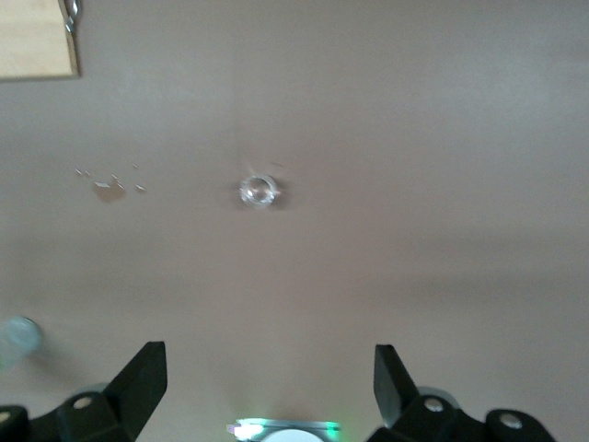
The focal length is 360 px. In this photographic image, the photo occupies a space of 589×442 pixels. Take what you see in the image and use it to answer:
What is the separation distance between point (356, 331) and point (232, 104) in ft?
1.433

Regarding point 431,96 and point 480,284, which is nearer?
point 431,96

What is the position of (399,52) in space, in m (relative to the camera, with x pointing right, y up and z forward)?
(0.154, 0.253, 0.528)

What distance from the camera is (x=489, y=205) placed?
57.0 cm

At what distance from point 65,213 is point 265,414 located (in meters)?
0.519

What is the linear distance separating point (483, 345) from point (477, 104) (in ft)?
1.343

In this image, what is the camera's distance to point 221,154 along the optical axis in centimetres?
57.7

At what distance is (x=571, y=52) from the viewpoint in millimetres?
515

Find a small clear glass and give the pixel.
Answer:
(259, 191)

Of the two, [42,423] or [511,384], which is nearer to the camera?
[42,423]

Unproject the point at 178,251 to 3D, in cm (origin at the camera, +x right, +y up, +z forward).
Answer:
(-20.6, -5.1, 61.7)

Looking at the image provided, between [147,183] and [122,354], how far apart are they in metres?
0.334

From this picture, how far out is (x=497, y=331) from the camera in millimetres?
615

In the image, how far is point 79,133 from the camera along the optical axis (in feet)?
1.910

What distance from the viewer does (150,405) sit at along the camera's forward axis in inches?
5.22

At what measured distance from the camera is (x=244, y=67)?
21.49 inches

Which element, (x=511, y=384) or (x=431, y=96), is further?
(x=511, y=384)

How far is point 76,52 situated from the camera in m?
0.554
